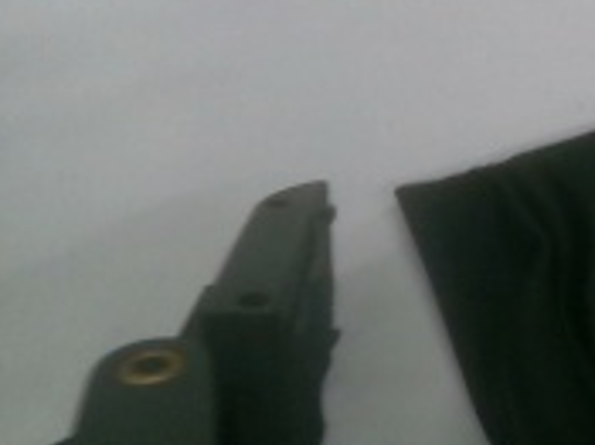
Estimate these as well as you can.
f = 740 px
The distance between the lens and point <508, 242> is 11.2 centimeters.
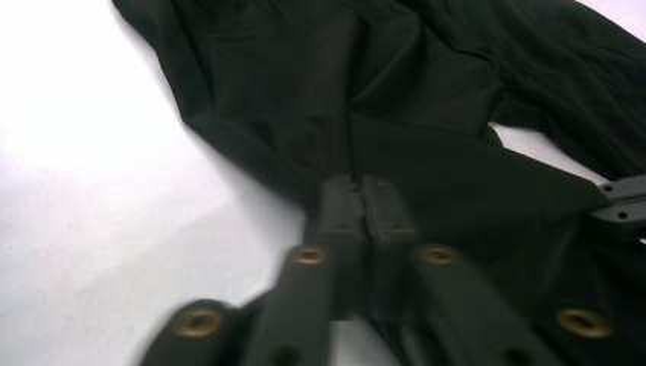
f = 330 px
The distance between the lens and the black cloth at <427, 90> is 20.0 centimeters.
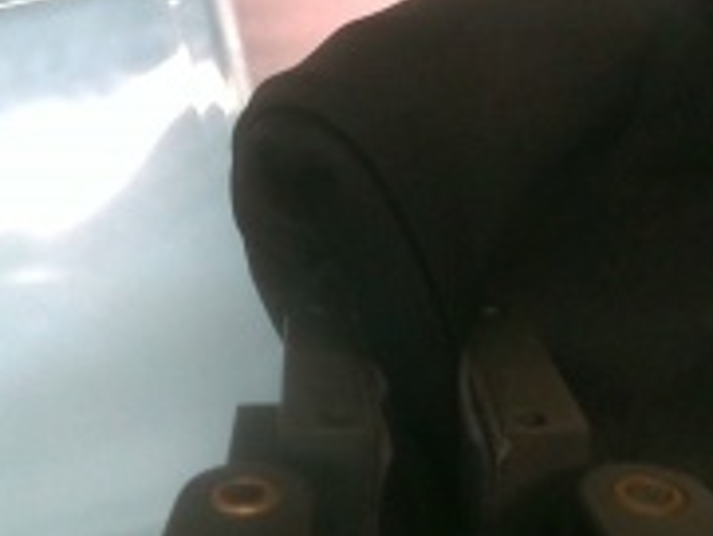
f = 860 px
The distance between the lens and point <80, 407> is 33.8 centimeters.
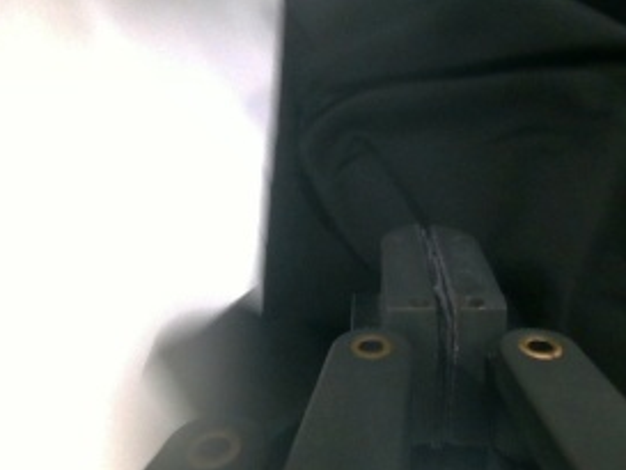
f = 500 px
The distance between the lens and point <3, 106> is 16.8 centimeters.
